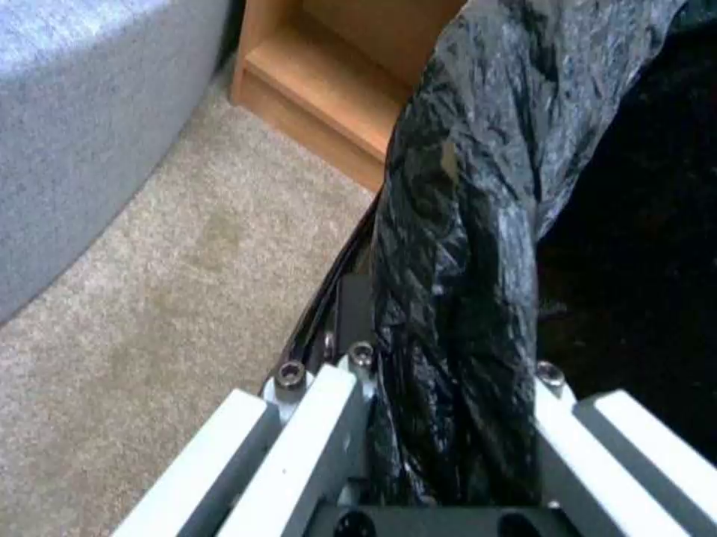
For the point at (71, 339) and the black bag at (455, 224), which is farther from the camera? The point at (71, 339)
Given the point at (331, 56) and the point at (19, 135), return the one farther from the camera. The point at (331, 56)
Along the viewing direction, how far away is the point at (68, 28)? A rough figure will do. 0.26 m
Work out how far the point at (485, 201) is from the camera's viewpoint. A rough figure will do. 0.08 m
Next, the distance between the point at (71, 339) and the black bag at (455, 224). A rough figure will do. 0.37 m
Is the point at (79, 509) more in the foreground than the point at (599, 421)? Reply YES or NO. NO
